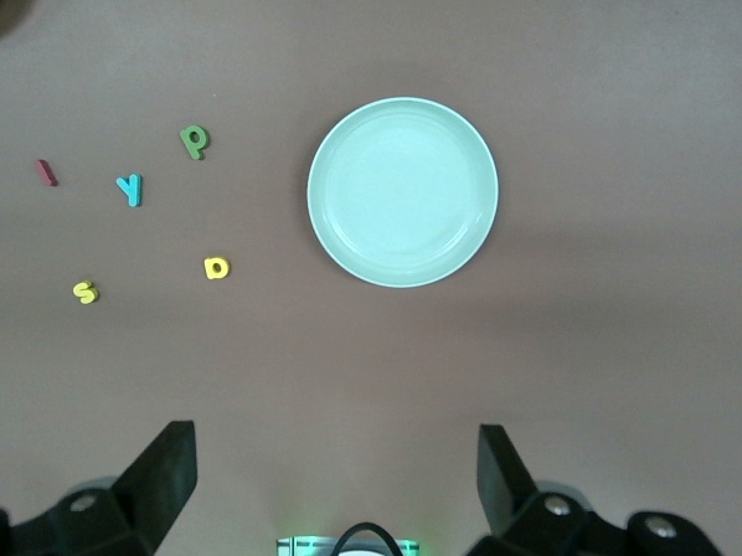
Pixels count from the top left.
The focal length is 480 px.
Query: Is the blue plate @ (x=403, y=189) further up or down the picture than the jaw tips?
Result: up
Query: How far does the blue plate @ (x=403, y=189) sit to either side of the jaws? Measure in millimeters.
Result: right 48
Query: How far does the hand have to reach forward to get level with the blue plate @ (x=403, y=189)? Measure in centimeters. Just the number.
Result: 36.6
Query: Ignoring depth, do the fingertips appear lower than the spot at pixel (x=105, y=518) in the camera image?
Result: no
